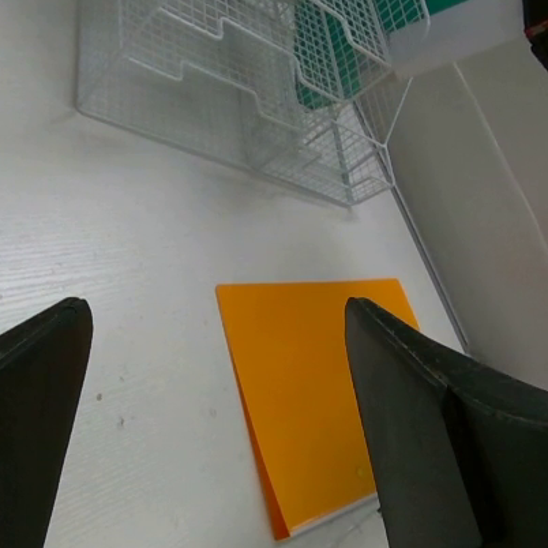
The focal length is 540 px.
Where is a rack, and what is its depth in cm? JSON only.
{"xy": [240, 52], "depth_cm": 72.2}
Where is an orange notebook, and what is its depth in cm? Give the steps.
Position in the image: (282, 327)
Opposite edges: (310, 283), (362, 501)
Apparent size = √((362 - 310)² + (501 - 283)²) = 224 px
Real size ≈ 23.3 cm
Depth = focal length × real size / apparent size = 540 × 23.3 / 224 = 56.2 cm
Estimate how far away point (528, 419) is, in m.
0.063
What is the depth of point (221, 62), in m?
0.685
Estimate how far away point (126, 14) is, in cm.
60.1
